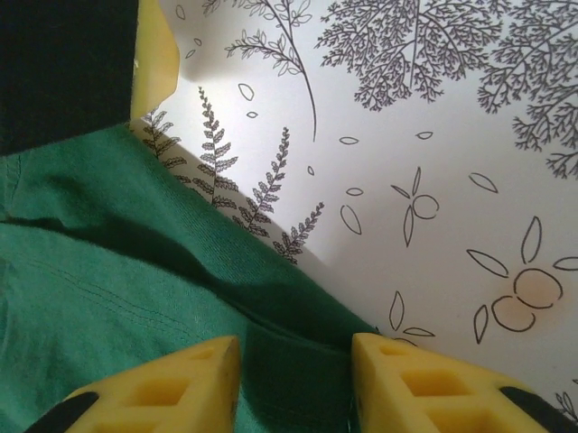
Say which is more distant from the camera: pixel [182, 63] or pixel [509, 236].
pixel [182, 63]

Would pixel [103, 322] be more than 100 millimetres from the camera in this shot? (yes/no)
yes

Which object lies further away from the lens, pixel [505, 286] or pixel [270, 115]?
pixel [270, 115]

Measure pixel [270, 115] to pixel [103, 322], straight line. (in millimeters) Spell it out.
one hundred nine millimetres

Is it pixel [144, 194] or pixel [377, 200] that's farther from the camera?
pixel [144, 194]

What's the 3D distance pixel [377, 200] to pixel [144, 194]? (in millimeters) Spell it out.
ninety-one millimetres

